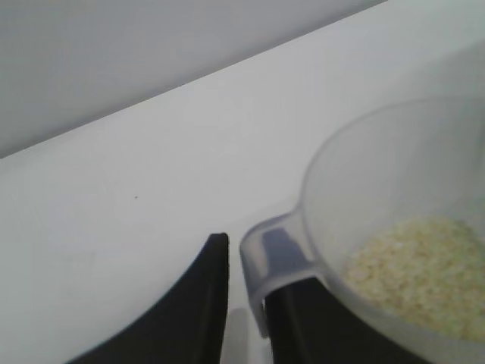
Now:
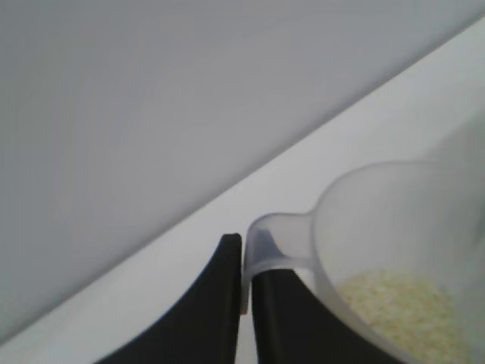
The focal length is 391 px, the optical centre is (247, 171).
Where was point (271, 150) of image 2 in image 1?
[268, 35]
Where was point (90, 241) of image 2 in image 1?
[44, 90]
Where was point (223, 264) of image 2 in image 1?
on the gripper
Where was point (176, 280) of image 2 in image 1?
[137, 147]
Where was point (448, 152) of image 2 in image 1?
[469, 58]
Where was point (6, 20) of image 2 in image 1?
out of view
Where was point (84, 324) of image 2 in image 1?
[25, 177]
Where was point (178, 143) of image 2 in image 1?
out of view
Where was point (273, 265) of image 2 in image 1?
on the gripper
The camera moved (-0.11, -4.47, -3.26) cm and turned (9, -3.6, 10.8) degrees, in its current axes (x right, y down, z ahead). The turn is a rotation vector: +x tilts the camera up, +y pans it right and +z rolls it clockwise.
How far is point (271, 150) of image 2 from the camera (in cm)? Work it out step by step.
Same point in image 1: (268, 35)
Lens distortion: small
Corrected for the turn = (268, 35) rotated by (-9, 3.6, -10.8) degrees = (272, 96)
Disparity in y = 96 - 150 = -54 px
Pixels from centre = 96 - 171 = -75 px
Depth = (focal length × move down - pixels from centre × move ahead) / disparity = (391 × (-4.47) - (-75) × (-3.26)) / (-54) = (-1747.77 - 244.5) / (-54) = -1992.27 / (-54) = 36.9 cm
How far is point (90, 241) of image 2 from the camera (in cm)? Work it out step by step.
Same point in image 1: (44, 90)
Lens distortion: small
Corrected for the turn = (44, 90) rotated by (-9, 3.6, -10.8) degrees = (71, 189)
Disparity in y = 189 - 241 = -52 px
Pixels from centre = 189 - 171 = 18 px
Depth = (focal length × move down - pixels from centre × move ahead) / disparity = (391 × (-4.47) - 18 × (-3.26)) / (-52) = (-1747.77 - (-58.68)) / (-52) = -1689.09 / (-52) = 32.5 cm
